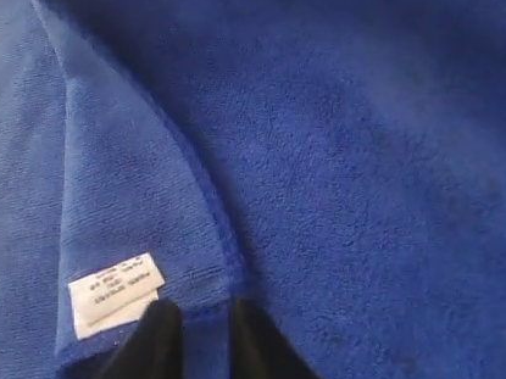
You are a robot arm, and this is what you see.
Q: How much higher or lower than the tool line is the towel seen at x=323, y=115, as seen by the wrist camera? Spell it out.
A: Three centimetres up.
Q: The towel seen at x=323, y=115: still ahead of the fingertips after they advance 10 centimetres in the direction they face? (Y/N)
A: N.
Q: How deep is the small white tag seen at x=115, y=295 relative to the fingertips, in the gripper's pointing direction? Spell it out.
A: Five centimetres.
